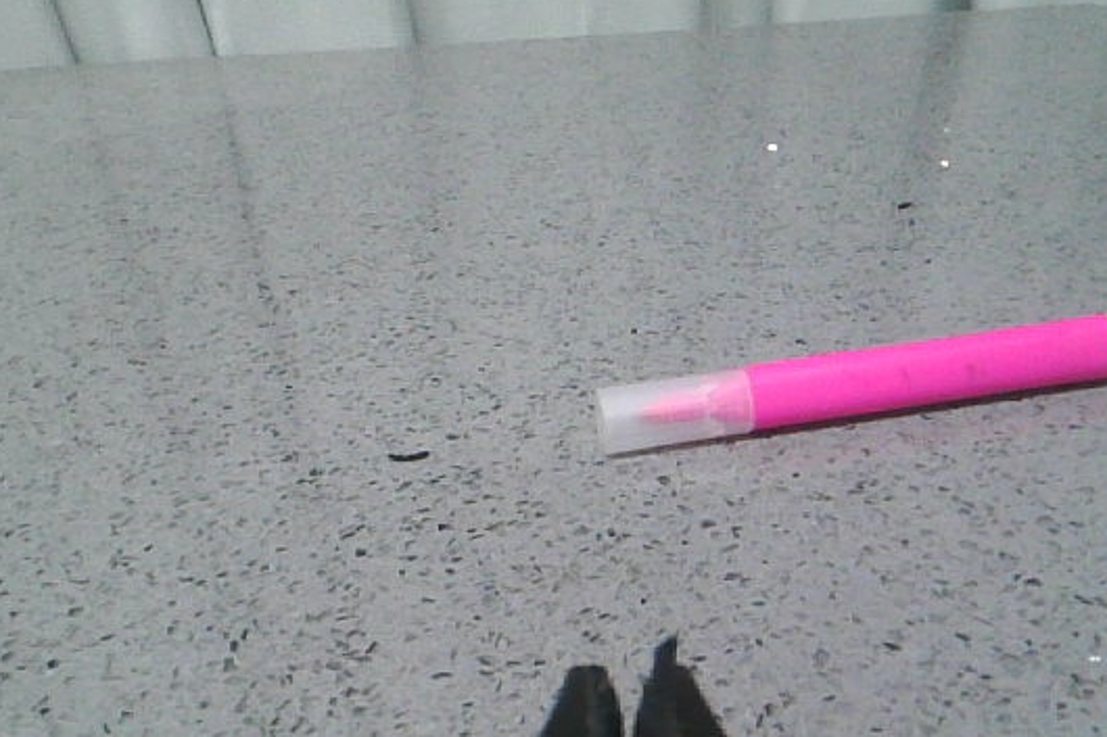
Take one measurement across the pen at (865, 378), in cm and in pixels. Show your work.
Actual span ≈ 1.6 cm
Edge pixels: (861, 349), (872, 419)
Span in pixels = sqrt((872 - 861)^2 + (419 - 349)^2) = 71 px
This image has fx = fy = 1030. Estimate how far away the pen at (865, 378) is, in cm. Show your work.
Depth = focal length * actual span / span in pixels = 1030 * 1.6 / 71 = 23.2 cm
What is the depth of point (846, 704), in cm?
17.4
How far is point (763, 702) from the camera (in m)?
0.175
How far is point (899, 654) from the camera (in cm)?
18.2
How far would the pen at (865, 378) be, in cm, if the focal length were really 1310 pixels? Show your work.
Depth = focal length * actual span / span in pixels = 1310 * 1.6 / 71 = 29.5 cm
